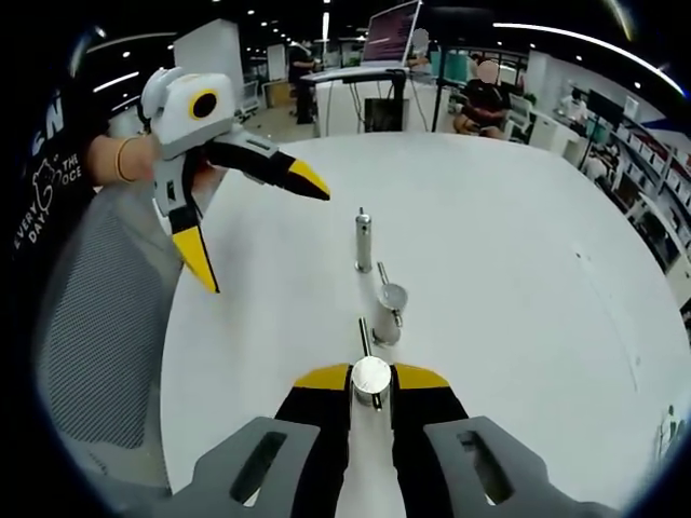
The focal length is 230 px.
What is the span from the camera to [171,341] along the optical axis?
0.574 ft

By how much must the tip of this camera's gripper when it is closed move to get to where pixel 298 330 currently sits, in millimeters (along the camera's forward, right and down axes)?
(68, -58, -2)

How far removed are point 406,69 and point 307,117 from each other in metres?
3.135

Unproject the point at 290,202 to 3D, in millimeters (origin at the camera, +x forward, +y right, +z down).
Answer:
(320, -101, -91)

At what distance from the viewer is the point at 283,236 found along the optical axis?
272mm

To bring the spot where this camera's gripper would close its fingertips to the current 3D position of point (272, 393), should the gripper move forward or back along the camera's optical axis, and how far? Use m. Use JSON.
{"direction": "forward", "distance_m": 0.030}

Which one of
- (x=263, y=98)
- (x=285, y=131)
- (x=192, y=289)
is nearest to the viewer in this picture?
(x=192, y=289)

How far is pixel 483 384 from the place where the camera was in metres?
0.155

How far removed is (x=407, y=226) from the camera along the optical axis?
0.280 meters

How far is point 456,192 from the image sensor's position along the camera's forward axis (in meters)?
0.334

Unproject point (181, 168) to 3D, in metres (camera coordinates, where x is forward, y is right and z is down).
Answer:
(0.132, -0.144, -0.077)

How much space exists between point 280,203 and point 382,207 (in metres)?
0.151

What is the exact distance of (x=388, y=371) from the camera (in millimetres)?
109

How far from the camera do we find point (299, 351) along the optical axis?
0.593ft

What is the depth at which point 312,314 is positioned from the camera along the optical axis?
8.02 inches

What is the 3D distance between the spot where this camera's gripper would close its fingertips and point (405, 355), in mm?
64

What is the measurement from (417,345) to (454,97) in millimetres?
2375

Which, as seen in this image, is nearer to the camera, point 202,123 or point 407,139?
point 202,123

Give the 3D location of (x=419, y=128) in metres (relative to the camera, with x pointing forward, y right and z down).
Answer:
(1.757, 0.537, -1.216)

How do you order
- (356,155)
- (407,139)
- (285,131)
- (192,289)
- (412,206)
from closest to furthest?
(192,289) → (412,206) → (356,155) → (407,139) → (285,131)

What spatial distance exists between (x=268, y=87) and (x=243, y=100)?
1125 mm

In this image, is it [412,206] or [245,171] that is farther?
[412,206]

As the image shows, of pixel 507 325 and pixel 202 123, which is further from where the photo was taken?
pixel 507 325

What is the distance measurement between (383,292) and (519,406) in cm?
16.6

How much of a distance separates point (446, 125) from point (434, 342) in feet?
7.375

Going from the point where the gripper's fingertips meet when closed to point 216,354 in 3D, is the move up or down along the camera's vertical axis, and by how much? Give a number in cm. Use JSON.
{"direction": "down", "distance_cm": 2.3}

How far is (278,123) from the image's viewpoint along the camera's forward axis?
3.031 metres
